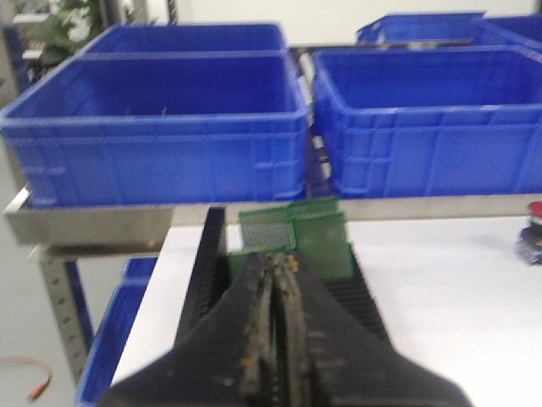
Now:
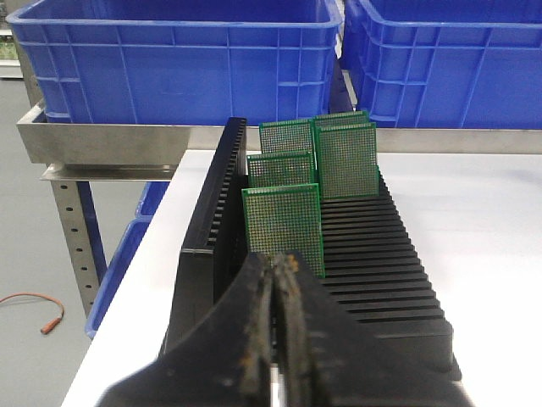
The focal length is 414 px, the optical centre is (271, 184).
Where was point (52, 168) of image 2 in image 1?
[39, 248]
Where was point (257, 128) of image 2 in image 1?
[237, 207]
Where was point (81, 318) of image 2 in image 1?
[69, 385]
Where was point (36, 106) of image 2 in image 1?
[23, 190]
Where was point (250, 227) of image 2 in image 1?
hidden
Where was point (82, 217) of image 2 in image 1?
[69, 289]
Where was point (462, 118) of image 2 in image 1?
[427, 186]
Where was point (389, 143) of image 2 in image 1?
[361, 212]
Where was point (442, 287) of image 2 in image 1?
hidden
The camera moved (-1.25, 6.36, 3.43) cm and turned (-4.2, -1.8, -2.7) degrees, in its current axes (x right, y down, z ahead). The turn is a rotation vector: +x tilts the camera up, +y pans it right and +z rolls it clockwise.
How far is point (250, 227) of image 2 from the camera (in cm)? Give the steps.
Same point in image 1: hidden, so can't triangulate
Depth ≈ 32.8 cm
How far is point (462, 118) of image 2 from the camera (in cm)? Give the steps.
Same point in image 1: (427, 186)
Lens distortion: small
Corrected for the turn = (427, 186) rotated by (4.2, 1.8, 2.7) degrees = (443, 163)
Shift in y = 163 - 118 = 45 px
Pixels from centre = 163 - 184 = -21 px
Depth = (focal length * move down - pixels from centre * move ahead) / shift = (414 * 6.36 - (-21) * 3.43) / 45 = (2633.04 - (-72.03)) / 45 = 2705.07 / 45 = 60.1 cm
